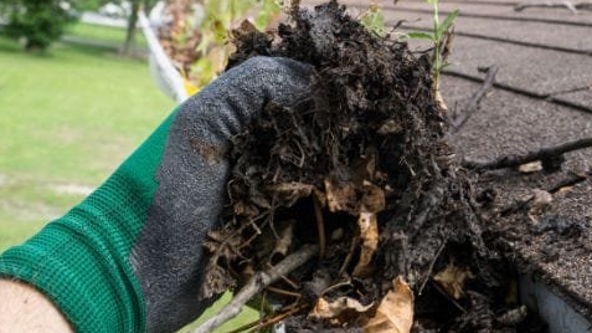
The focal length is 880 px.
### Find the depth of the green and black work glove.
0.484 meters

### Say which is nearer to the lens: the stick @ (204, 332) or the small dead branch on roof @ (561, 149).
the stick

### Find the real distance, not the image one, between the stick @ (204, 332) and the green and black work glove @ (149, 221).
0.069 meters

